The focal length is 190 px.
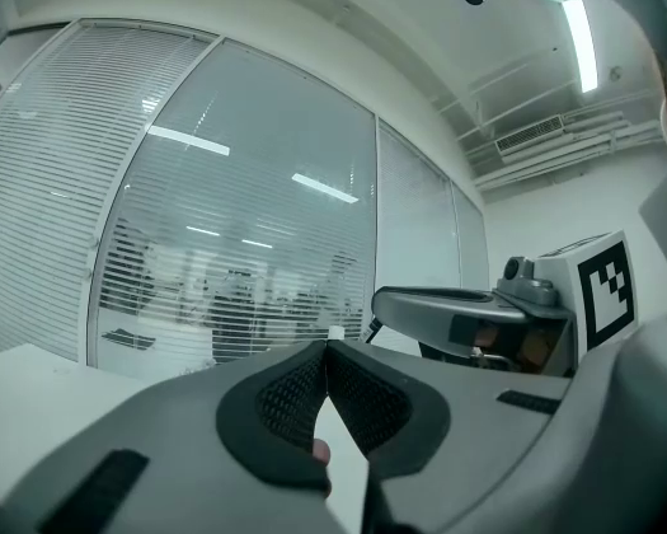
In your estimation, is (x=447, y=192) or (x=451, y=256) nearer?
(x=451, y=256)

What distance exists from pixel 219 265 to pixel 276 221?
0.252 m

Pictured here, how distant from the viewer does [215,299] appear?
20.93 inches

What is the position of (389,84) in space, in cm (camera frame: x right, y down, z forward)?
(56.0, -168.6, 131.5)

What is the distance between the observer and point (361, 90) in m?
1.048

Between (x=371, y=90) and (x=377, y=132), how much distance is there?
48.2cm

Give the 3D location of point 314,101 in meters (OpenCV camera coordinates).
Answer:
(-0.090, -0.888, 0.809)

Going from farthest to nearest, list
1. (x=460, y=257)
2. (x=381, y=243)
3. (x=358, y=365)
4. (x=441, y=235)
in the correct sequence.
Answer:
(x=460, y=257) > (x=441, y=235) > (x=381, y=243) > (x=358, y=365)

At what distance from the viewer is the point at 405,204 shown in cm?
114.6

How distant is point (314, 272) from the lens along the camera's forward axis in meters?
0.738

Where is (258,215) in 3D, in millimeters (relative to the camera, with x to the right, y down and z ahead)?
(-264, -180, 627)

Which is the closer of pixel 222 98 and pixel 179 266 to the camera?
pixel 179 266

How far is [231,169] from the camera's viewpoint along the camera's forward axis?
1.884 ft

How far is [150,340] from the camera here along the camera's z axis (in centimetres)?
40.7

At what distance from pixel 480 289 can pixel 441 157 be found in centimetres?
154.4

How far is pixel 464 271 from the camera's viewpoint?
1.652m

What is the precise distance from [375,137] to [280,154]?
708mm

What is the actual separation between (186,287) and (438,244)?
1.545 m

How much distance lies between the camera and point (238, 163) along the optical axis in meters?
0.587

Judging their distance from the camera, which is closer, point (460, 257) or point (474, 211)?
point (460, 257)

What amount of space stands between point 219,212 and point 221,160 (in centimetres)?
20.1

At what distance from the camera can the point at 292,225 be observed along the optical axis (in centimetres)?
70.0

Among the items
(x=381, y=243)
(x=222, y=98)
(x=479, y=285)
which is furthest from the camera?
(x=479, y=285)
